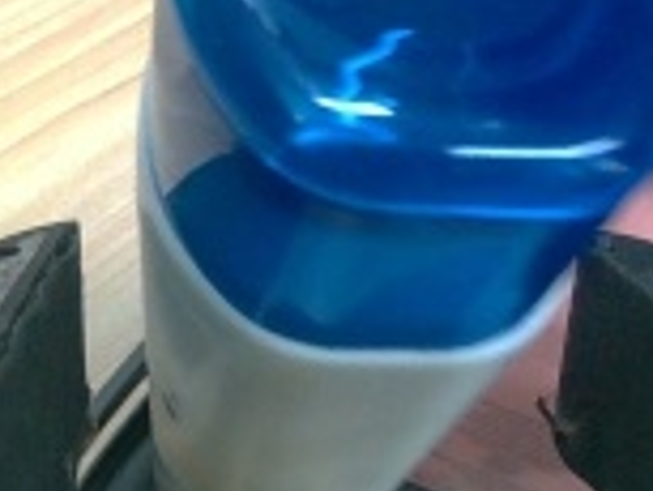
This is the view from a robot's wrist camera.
From the viewpoint of this photo, point (32, 318) is 3.3 in away.
Point (130, 6) lies at roughly 10.4 in from the camera.
In camera coordinates, point (57, 365) has a depth of 3.7 in.
